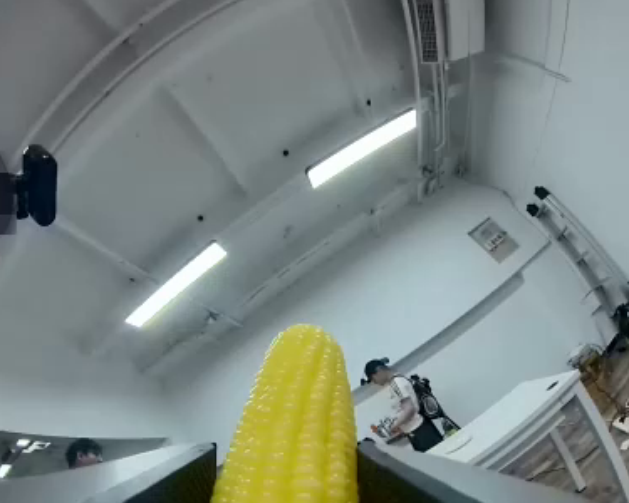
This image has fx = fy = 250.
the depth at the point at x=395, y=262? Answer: 324.0 centimeters or so.
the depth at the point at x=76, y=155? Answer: 153.6 centimeters or so.
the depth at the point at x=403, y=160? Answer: 340.1 centimeters or so.
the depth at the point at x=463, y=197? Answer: 351.2 centimeters or so.
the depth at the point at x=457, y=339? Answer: 258.3 centimeters or so.
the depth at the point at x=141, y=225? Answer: 219.9 centimeters or so.
